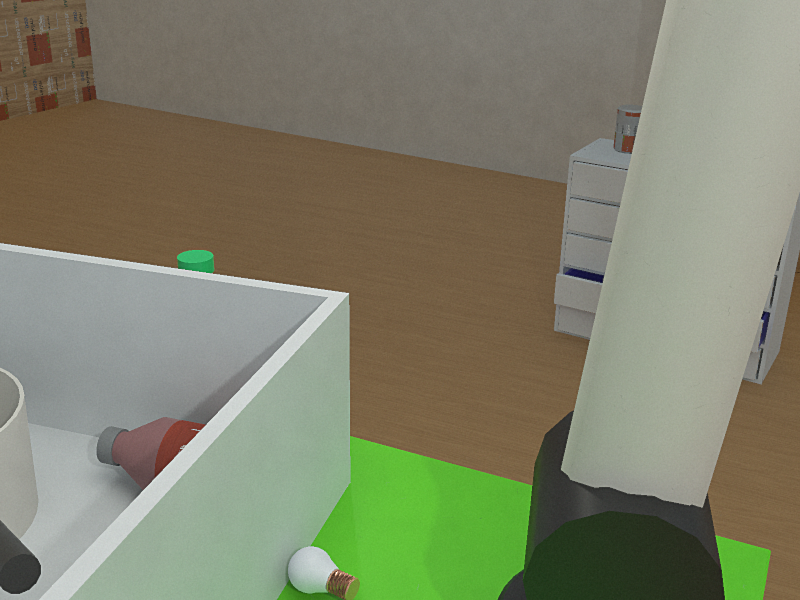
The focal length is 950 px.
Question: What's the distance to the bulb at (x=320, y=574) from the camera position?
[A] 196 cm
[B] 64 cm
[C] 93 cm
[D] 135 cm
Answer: B

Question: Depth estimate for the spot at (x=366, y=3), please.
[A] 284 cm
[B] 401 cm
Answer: B

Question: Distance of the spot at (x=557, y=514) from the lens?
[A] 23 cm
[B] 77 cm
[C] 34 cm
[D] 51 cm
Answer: D

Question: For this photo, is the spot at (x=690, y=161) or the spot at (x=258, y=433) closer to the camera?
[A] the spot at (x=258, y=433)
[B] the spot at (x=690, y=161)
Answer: B

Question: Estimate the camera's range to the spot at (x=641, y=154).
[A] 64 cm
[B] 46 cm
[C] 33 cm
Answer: B

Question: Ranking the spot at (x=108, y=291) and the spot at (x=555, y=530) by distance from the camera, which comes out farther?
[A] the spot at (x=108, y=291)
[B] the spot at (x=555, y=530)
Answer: A

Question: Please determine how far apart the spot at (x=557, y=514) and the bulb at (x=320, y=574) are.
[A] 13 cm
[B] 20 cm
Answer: B

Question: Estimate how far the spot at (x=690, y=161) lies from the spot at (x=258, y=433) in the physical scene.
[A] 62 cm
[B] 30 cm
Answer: B

